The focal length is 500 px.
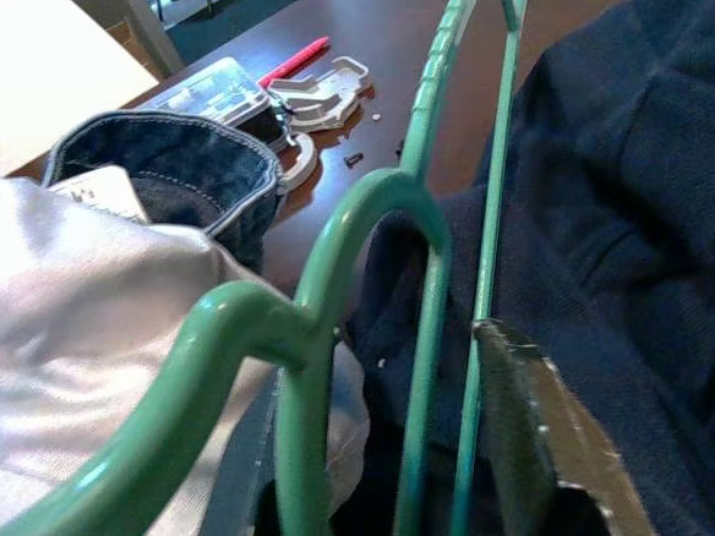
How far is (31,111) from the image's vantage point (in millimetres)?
829

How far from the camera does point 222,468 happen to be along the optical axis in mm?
72

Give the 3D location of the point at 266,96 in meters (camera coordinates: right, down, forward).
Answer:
(-0.071, -0.134, 0.390)

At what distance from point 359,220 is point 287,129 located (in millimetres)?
360

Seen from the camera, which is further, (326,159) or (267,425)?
(326,159)

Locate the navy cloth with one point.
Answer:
[633,227]

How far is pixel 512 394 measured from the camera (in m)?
0.08

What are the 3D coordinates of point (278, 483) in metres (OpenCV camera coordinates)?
(-0.011, 0.030, 0.068)

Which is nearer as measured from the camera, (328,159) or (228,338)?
(228,338)

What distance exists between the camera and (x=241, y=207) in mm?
216

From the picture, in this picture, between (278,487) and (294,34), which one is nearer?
(278,487)

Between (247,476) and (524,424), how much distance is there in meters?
0.04

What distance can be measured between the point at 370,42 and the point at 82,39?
2.018 ft

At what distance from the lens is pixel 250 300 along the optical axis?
0.06 metres

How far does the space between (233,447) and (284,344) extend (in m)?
0.02

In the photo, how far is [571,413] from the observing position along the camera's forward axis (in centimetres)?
7.4

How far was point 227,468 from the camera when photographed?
71mm

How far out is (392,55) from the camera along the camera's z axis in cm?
44.8
